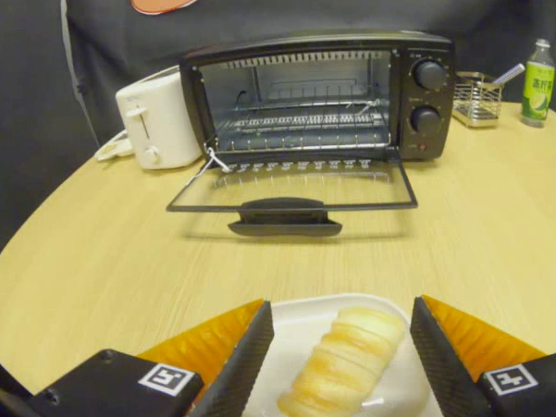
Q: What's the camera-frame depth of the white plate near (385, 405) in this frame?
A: ~15.2 cm.
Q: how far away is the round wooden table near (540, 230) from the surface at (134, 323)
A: ~42.4 cm.
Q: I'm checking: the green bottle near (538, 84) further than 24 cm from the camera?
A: Yes.
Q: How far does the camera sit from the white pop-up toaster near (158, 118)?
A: ~40.5 cm.
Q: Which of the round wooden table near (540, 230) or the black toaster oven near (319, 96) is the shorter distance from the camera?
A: The round wooden table.
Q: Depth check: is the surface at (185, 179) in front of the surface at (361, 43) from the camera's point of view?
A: No.
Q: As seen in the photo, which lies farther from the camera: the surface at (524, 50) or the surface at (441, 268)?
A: The surface at (524, 50).
